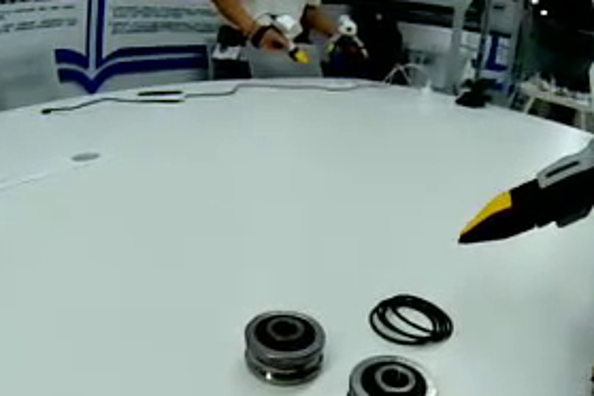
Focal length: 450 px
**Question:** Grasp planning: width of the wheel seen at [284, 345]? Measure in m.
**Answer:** 0.040 m

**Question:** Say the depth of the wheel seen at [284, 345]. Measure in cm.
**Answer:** 22.3 cm

